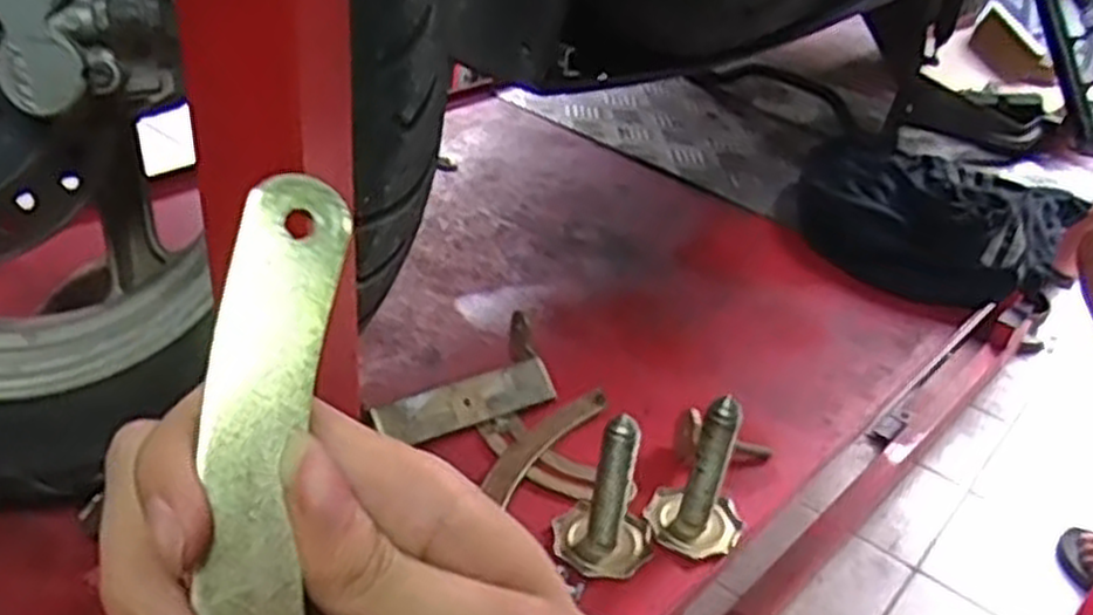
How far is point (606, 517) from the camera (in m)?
0.478
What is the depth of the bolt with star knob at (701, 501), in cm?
51.9
